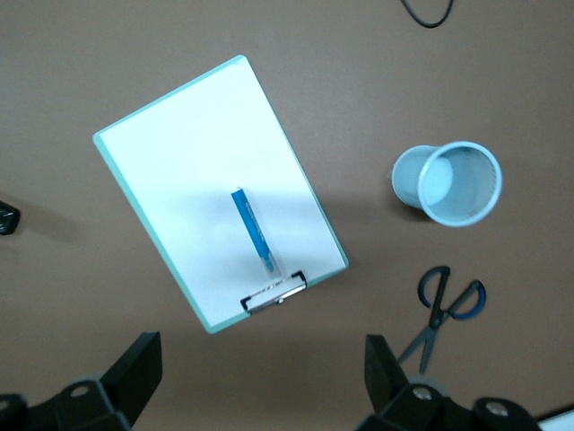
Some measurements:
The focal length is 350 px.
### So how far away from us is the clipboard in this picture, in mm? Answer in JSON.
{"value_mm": 446}

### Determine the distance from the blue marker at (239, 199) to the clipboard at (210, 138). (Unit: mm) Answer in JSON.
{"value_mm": 87}

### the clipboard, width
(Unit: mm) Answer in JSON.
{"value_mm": 221}

